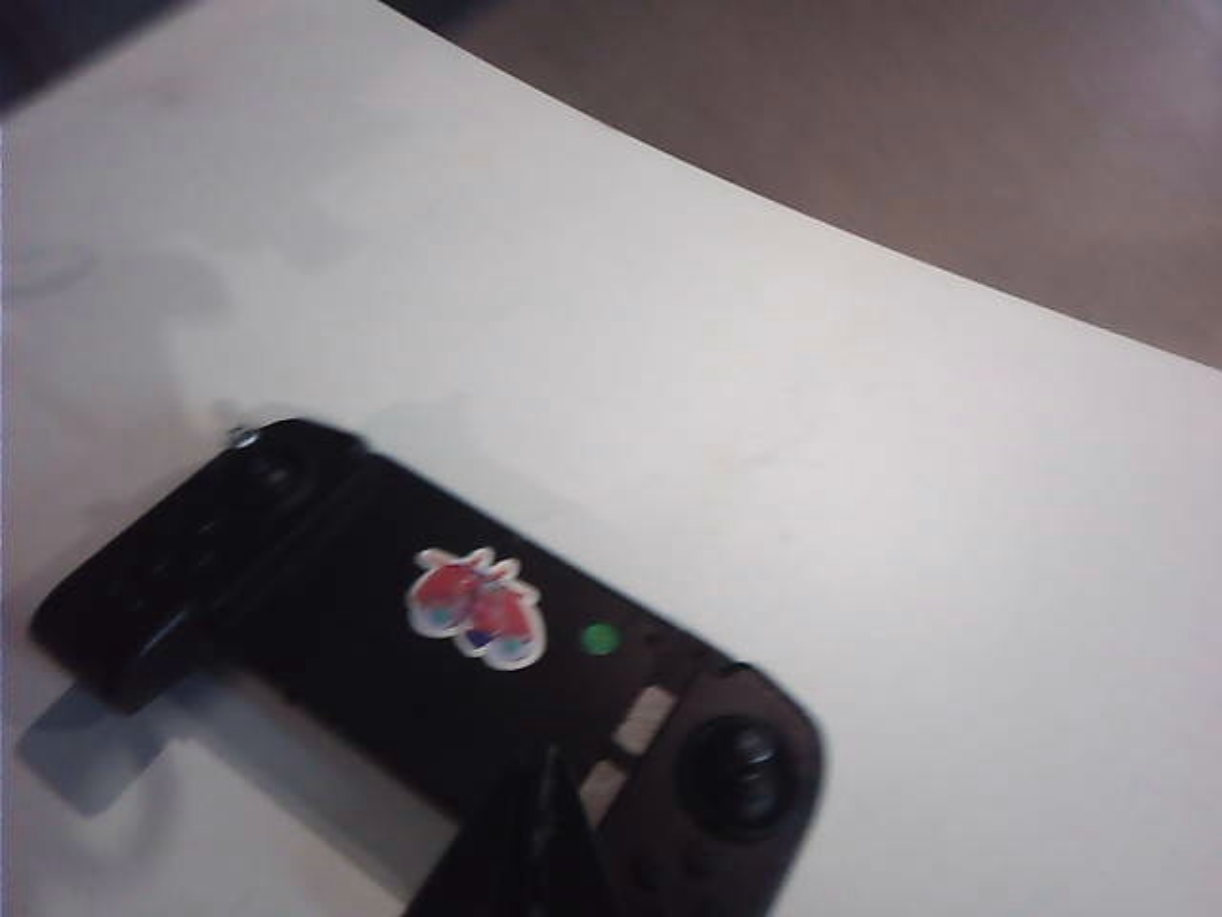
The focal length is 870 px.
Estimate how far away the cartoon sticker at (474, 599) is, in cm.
27.7
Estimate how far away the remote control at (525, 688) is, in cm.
24.7
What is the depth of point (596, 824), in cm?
22.0
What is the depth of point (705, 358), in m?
0.348
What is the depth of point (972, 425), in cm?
32.7
